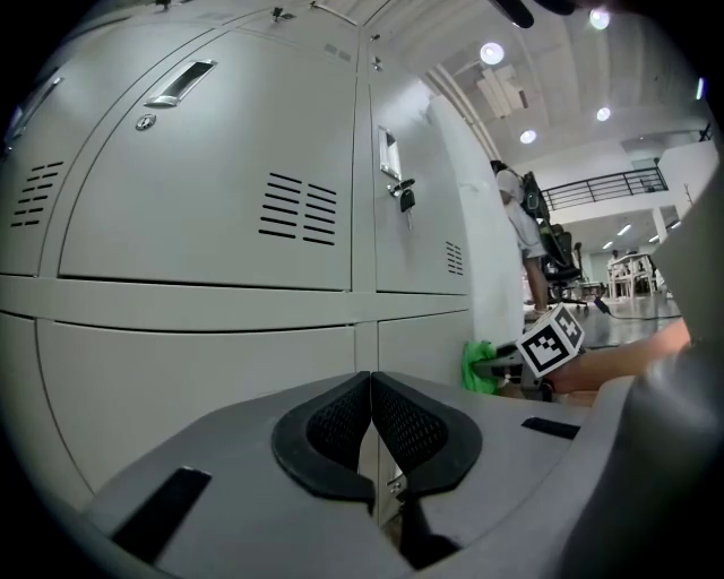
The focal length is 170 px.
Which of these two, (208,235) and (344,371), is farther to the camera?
(344,371)

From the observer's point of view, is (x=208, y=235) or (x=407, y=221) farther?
(x=407, y=221)

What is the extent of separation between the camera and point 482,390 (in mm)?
263

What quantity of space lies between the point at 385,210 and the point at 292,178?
11.5cm

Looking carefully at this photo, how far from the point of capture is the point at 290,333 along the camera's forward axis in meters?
0.12

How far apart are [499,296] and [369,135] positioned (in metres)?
0.43

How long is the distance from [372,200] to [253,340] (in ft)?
0.61

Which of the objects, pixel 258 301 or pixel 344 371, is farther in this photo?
pixel 344 371

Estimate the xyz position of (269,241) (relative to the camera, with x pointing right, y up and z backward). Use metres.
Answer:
(-0.071, 0.036, -0.117)

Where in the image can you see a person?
(528,238)

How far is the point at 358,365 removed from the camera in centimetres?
15.6

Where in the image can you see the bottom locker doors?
(191, 383)

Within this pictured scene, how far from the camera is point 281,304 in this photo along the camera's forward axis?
0.391 feet

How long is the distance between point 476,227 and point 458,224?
0.08 m

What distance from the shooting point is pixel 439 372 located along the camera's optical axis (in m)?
0.25

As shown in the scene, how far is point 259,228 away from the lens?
0.369ft

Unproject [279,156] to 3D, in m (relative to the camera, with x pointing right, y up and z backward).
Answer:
(-0.076, 0.120, -0.122)

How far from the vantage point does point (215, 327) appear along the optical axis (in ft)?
0.29

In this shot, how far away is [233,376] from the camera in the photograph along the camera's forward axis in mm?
92
